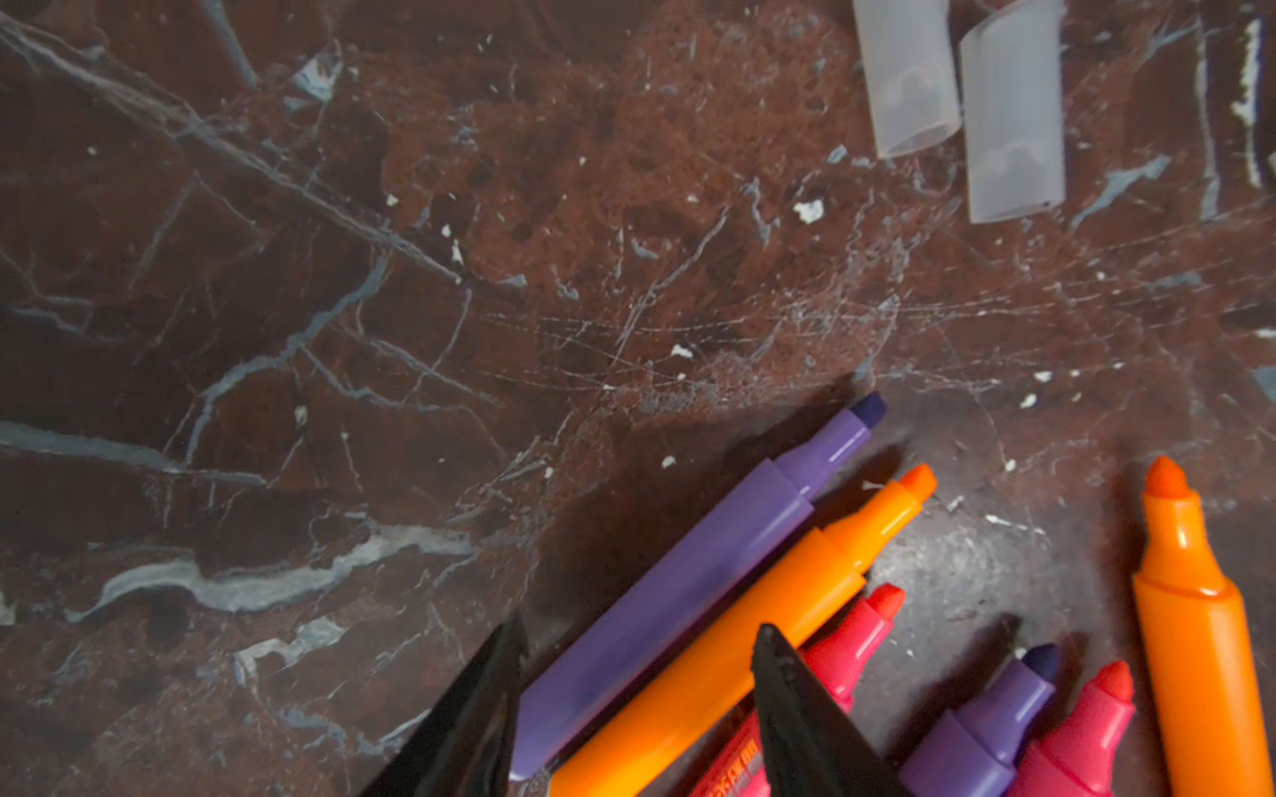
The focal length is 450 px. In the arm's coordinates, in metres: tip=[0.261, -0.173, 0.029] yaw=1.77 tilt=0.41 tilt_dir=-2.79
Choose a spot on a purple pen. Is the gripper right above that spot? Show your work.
Purple pen: at (759, 513)
Going straight down, the gripper lands at: (639, 616)
Offset right in the picture ≈ 0.028 m
Offset up in the picture ≈ 0.025 m
Picture right, in the arm's axes = (cos(yaw), sin(yaw)) = (cos(1.77), sin(1.77)) = (-0.198, 0.980)
Picture up, in the arm's axes = (-sin(yaw), cos(yaw)) = (-0.980, -0.198)
Move = offset right × picture right + offset up × picture up = 0.028 × (-0.198, 0.980) + 0.025 × (-0.980, -0.198) = (-0.030, 0.022) m
New position = tip + move = (0.261, -0.173) + (-0.030, 0.022) = (0.231, -0.151) m
Distance to move = √((-0.030)² + 0.022²) = 0.037 m
Lined up (within 0.02 m)? 0.037 ≥ 0.02, so no
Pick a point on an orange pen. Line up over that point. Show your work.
Orange pen: at (808, 585)
Going straight down, the gripper lands at: (639, 616)
Offset right in the picture ≈ 0.039 m
Offset up in the picture ≈ 0.010 m
Picture right, in the arm's axes = (cos(yaw), sin(yaw)) = (cos(1.77), sin(1.77)) = (-0.198, 0.980)
Picture up, in the arm's axes = (-sin(yaw), cos(yaw)) = (-0.980, -0.198)
Move = offset right × picture right + offset up × picture up = 0.039 × (-0.198, 0.980) + 0.010 × (-0.980, -0.198) = (-0.018, 0.036) m
New position = tip + move = (0.261, -0.173) + (-0.018, 0.036) = (0.243, -0.137) m
Distance to move = √((-0.018)² + 0.036²) = 0.040 m
Lined up before the move (within 0.02 m)? 0.040 ≥ 0.02, so no
